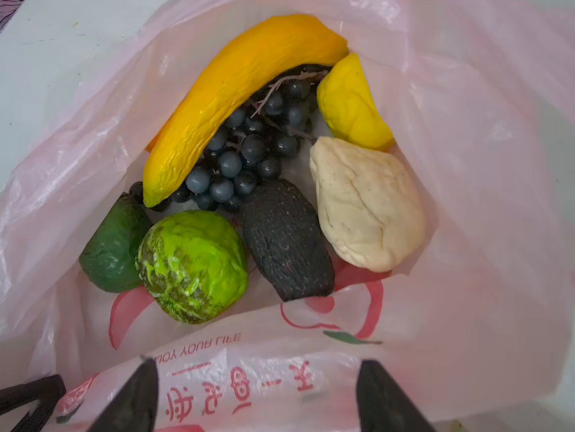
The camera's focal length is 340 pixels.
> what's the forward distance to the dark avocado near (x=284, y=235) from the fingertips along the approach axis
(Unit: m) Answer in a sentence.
The gripper's remaining advance to be level with the dark avocado near (x=284, y=235) is 0.122 m.
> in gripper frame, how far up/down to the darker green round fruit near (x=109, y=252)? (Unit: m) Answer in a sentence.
The up/down move of the end effector in its own frame that lines it up with the darker green round fruit near (x=109, y=252) is 0.062 m down.
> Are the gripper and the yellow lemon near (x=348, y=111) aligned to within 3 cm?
No.
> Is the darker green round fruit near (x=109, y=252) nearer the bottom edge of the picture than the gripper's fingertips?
No.
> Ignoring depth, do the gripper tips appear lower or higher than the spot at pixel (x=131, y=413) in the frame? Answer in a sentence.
The gripper tips are higher in the frame.
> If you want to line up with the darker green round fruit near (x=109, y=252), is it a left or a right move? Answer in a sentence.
Horizontally, the darker green round fruit near (x=109, y=252) is offset from the gripper to the left.
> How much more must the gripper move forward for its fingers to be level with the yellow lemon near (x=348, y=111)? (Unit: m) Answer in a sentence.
Measured along the approach axis, the fingertips are short of the yellow lemon near (x=348, y=111) by 0.155 m.
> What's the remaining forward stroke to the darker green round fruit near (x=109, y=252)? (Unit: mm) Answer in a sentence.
The fingertips would draw even with the darker green round fruit near (x=109, y=252) after a forward move of 132 mm.
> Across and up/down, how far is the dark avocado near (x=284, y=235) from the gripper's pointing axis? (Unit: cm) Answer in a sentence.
To line the gripper up with the dark avocado near (x=284, y=235) in its own frame, it should move 1.4 cm right and 4.2 cm down.
